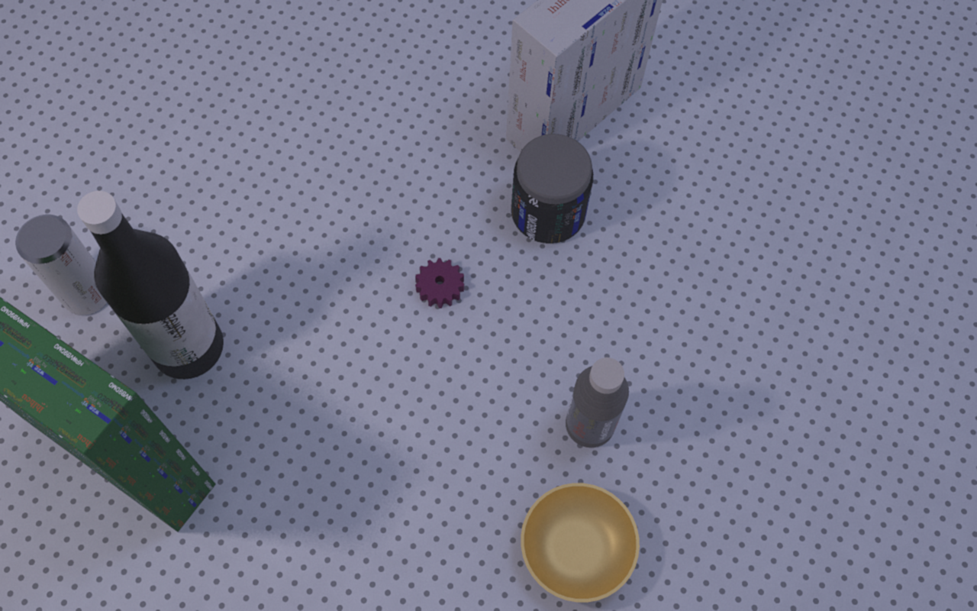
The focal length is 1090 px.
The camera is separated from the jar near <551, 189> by 110.1 cm.
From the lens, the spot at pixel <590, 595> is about 102.2 cm away.
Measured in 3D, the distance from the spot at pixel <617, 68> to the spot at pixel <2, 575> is 80.4 cm.
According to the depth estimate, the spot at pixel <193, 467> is 100.2 cm from the camera.
